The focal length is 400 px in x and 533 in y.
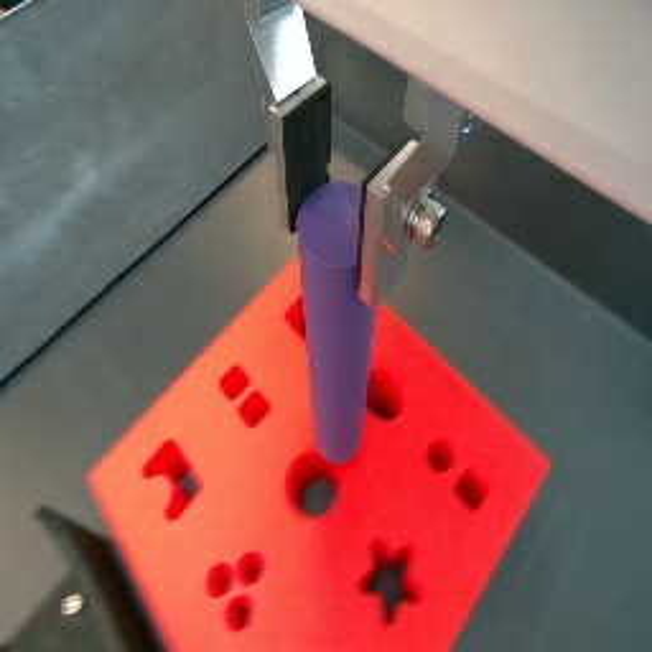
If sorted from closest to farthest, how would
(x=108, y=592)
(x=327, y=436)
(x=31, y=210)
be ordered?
(x=327, y=436), (x=108, y=592), (x=31, y=210)

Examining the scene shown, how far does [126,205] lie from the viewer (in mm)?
419

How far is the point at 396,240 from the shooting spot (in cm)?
11.1

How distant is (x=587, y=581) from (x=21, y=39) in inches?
23.25

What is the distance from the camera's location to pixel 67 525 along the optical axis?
26.4 cm

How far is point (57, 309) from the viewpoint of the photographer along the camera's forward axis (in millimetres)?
394

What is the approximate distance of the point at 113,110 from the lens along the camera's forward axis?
16.18 inches

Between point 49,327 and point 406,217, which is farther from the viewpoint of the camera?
point 49,327

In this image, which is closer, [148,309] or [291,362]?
[291,362]

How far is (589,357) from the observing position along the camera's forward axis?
0.341 m

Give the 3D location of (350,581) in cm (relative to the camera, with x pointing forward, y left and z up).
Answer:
(24.1, -1.9, -11.7)

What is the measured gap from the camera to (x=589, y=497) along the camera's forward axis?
295 millimetres

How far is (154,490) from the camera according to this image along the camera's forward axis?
0.274 meters

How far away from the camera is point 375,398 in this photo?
321mm

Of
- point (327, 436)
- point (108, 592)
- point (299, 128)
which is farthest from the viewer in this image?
point (108, 592)

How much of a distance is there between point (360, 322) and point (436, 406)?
14.8cm

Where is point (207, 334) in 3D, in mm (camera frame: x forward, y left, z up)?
(382, 107, -7)

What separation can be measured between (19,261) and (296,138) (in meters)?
0.374

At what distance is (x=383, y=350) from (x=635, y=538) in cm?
20.5

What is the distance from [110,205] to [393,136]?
0.309m

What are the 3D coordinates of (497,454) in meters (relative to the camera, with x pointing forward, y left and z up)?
(0.265, -0.120, -0.065)

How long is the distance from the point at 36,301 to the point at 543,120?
45.0 centimetres

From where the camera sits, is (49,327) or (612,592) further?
(49,327)
